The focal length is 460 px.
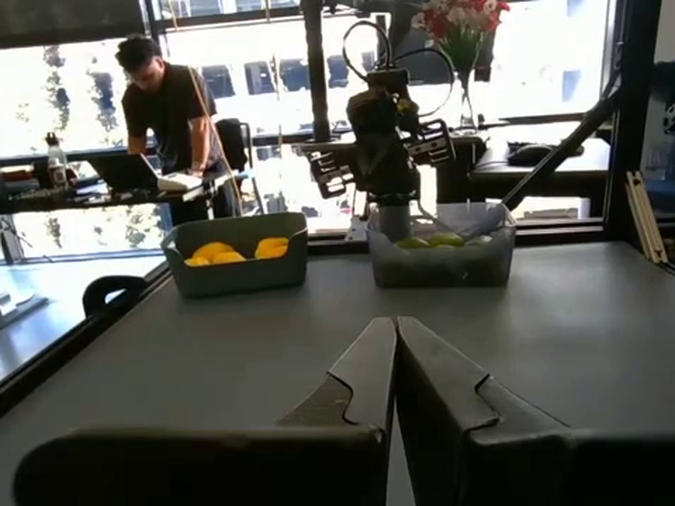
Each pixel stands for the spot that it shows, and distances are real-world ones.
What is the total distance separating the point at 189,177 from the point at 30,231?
218.1 cm

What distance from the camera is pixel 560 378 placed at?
385 mm

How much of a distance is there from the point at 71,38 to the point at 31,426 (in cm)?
350.3

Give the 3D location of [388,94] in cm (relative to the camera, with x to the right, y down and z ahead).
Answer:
(6.3, -19.4, 55.9)

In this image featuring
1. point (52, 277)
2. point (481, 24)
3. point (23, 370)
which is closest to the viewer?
point (23, 370)

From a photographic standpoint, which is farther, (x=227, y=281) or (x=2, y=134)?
(x=2, y=134)

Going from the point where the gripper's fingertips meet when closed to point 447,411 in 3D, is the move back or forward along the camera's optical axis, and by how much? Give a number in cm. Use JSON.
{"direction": "back", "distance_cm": 4.6}

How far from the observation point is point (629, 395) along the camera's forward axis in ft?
1.16

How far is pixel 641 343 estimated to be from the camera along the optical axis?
42.3 centimetres

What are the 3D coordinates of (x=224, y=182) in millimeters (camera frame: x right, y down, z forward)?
(-623, -391, 2543)

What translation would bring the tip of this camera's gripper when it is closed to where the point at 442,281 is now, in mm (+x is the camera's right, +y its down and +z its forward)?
(122, 17, 480)

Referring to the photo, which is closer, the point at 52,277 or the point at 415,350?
the point at 415,350

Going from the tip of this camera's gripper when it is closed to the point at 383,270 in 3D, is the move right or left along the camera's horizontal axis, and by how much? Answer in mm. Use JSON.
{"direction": "right", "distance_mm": 46}

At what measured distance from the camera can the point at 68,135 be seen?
10.931 ft

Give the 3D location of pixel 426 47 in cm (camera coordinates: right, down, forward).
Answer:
(21.0, -48.3, 106.2)

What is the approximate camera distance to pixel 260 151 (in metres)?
3.28

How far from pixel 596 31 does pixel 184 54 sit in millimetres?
2774

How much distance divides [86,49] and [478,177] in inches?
124.99

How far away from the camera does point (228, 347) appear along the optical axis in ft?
1.61

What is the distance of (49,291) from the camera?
125.36 inches

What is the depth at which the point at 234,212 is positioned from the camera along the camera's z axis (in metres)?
2.66

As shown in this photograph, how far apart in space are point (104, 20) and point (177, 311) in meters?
3.25

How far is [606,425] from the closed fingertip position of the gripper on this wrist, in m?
0.30

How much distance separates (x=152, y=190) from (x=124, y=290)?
1.62 meters

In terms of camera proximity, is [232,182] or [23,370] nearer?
[23,370]

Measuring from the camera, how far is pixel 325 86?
1.20 meters

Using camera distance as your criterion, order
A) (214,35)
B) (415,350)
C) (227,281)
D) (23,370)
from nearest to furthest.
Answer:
(415,350) < (23,370) < (227,281) < (214,35)
